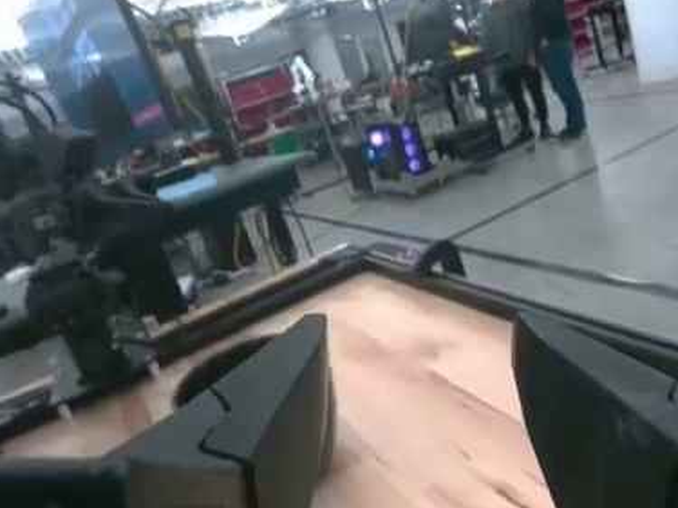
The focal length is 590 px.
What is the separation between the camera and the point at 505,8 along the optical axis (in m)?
4.389

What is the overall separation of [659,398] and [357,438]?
415 millimetres

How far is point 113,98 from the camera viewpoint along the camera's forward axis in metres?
1.092

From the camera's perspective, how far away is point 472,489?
1.207ft

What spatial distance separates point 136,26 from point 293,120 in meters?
4.355

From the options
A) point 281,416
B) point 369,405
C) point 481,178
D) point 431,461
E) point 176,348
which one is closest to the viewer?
point 281,416

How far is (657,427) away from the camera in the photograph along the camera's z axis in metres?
0.062

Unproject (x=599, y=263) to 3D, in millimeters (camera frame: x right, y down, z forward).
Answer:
(1183, 41, 2613)

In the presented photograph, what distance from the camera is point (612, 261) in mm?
2592

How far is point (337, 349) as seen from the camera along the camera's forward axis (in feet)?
2.043

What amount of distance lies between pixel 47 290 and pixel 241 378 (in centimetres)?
67.9

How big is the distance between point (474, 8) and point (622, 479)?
17.108 ft

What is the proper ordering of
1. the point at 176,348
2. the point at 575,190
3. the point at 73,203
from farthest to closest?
1. the point at 575,190
2. the point at 176,348
3. the point at 73,203

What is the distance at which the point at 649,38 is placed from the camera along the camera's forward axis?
4.878 meters

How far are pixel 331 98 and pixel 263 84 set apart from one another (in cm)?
61.5

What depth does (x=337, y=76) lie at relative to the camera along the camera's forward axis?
5256mm

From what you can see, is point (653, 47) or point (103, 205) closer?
point (103, 205)

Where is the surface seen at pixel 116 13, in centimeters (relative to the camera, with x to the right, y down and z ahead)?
(-35.7, -38.6, 93.8)

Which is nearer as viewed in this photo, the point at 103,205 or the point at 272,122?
the point at 103,205

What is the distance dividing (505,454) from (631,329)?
0.148m

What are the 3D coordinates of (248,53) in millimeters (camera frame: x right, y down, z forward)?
(-785, -1747, 5066)

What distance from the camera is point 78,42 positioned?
1.110 meters

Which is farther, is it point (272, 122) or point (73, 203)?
point (272, 122)
